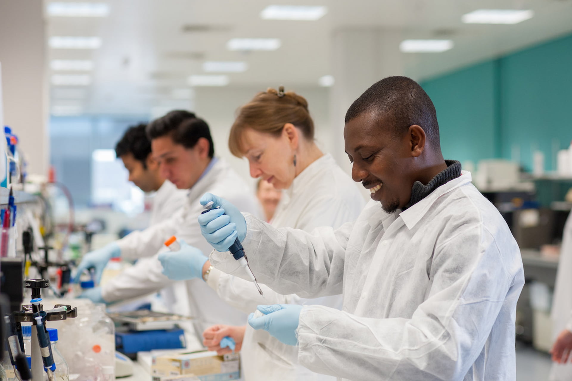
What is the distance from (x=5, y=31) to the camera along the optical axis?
3176 mm

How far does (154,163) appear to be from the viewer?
127 inches

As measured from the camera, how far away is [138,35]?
6.45m

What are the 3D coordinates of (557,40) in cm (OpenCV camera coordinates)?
(329, -182, 661)

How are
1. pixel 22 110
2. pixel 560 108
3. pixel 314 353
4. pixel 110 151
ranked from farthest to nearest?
pixel 110 151 → pixel 560 108 → pixel 22 110 → pixel 314 353

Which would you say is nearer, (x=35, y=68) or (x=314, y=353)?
(x=314, y=353)

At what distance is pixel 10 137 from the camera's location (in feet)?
5.77

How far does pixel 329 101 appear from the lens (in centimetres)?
1016

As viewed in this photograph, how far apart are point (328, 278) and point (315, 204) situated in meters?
0.34

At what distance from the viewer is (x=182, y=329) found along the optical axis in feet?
6.82

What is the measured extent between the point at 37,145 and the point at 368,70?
4.00 m

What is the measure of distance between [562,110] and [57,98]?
29.0 ft

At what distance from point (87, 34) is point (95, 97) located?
4.74m

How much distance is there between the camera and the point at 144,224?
771cm

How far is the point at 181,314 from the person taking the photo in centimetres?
278

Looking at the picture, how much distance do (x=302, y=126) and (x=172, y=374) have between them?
893 mm

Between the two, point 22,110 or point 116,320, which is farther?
point 22,110

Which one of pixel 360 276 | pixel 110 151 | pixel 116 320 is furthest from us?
pixel 110 151

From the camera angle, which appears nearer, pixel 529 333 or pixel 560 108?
pixel 529 333

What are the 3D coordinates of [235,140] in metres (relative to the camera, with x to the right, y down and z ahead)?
(-0.17, -0.17, 1.88)

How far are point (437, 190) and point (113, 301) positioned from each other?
1723 mm

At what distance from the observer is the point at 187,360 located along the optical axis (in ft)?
5.17

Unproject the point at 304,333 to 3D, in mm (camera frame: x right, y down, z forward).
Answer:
(36, 270, 1026)
